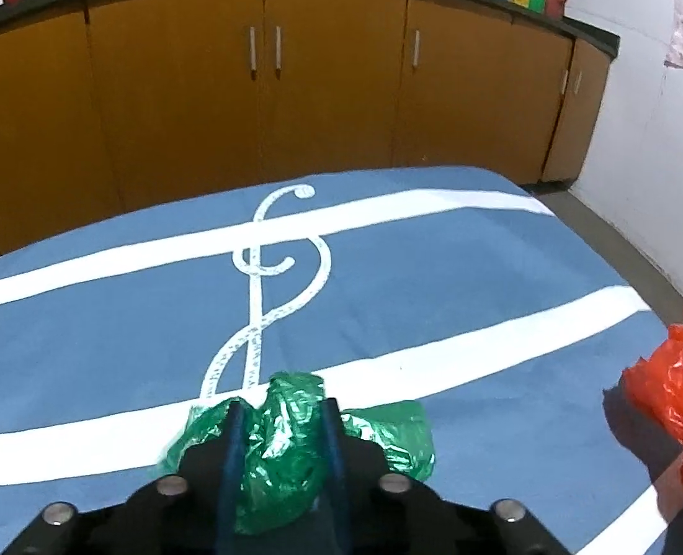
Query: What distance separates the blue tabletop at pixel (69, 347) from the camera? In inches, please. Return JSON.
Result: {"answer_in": 6.4}
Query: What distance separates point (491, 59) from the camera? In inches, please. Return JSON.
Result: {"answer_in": 39.5}
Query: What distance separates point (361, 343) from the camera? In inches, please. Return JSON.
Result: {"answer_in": 7.5}
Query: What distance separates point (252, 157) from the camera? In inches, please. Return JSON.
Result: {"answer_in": 36.0}
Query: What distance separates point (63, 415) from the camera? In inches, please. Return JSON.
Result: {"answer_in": 5.3}
